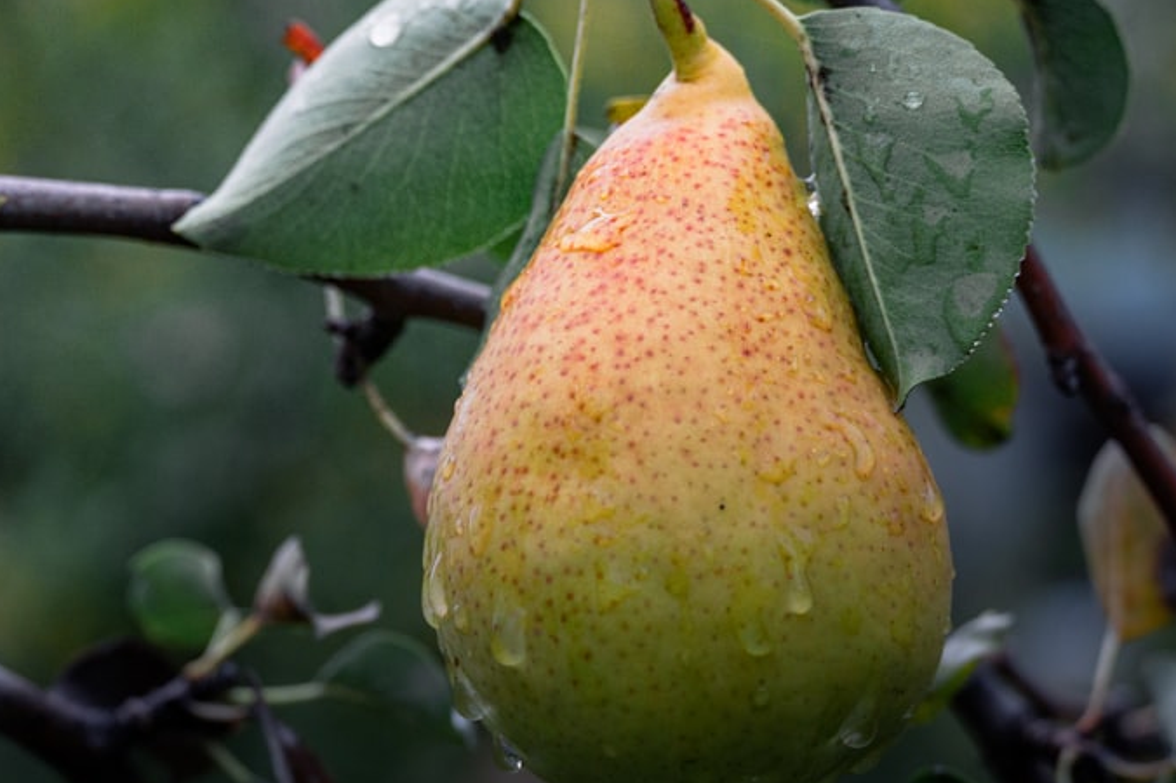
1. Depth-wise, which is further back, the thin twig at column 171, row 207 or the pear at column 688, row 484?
The thin twig
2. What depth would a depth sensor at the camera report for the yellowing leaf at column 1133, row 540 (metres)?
0.469m
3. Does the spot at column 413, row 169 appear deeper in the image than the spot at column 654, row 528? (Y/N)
Y
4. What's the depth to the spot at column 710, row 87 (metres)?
0.333m
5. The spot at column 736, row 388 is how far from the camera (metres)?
0.295m
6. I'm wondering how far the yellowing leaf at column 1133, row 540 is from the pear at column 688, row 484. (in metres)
0.213m
